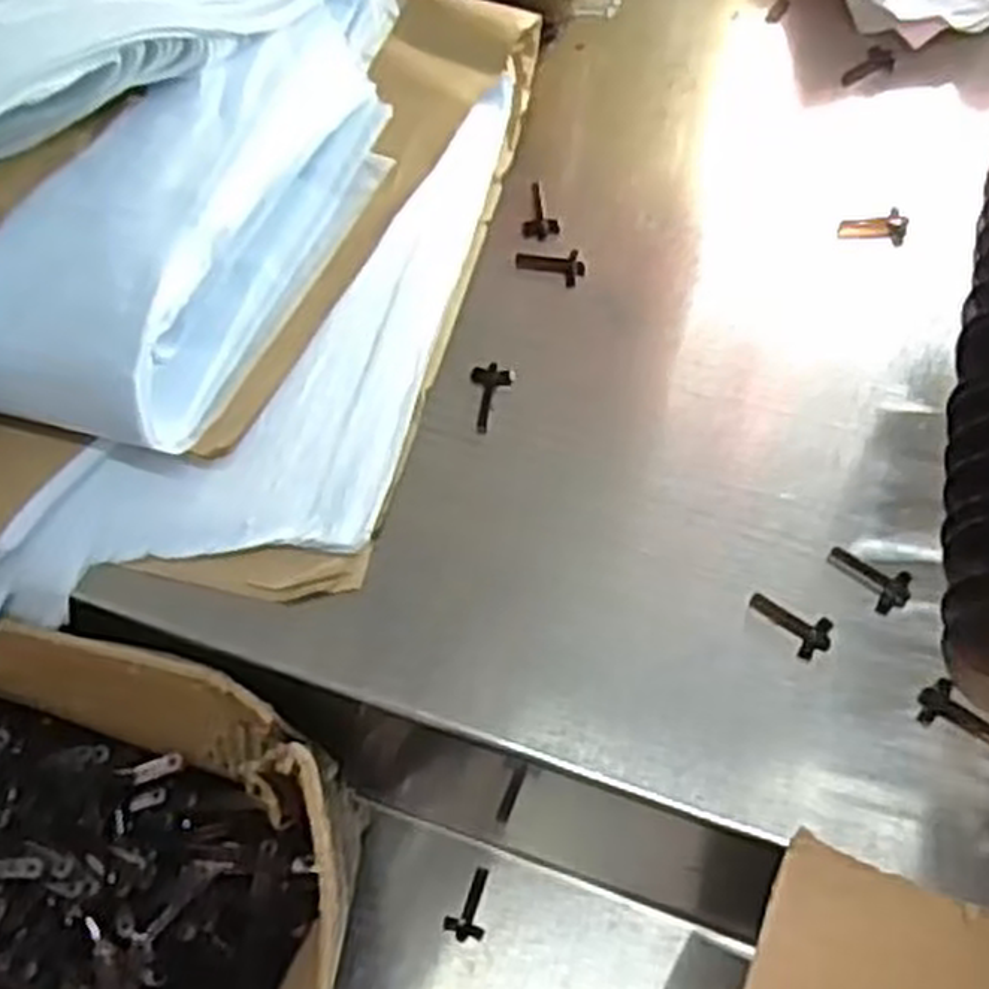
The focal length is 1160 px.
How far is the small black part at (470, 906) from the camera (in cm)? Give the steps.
Endpoints: (481, 866), (476, 941)
Real size ≈ 3.2 cm
Apparent size = sqrt((481 - 476)^2 + (941 - 866)^2) = 75 px
Depth = focal length * real size / apparent size = 1160 * 3.2 / 75 = 49.5 cm
